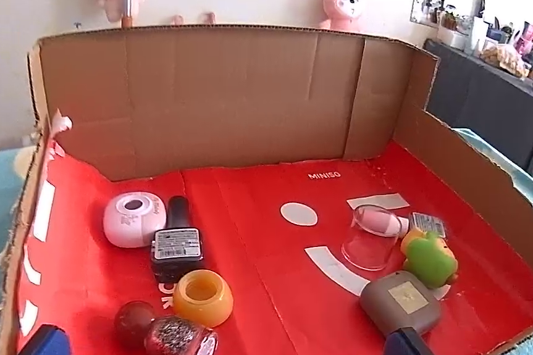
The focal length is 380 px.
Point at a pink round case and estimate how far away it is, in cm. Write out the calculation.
Location: (133, 220)
Opposite edges: (102, 220), (165, 220)
Size in the image = 165 - 102 = 63 px
True size ≈ 4.5 cm
Depth = focal length * true size / size in the image = 380 * 4.5 / 63 = 27.1 cm
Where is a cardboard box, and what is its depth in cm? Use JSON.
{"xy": [228, 99], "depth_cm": 32.1}
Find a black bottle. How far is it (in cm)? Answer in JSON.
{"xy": [176, 244], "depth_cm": 24.7}
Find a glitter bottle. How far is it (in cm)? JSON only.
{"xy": [179, 343], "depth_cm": 18.3}
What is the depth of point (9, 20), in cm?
100.5
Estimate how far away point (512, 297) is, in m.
0.240
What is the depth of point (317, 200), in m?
0.337
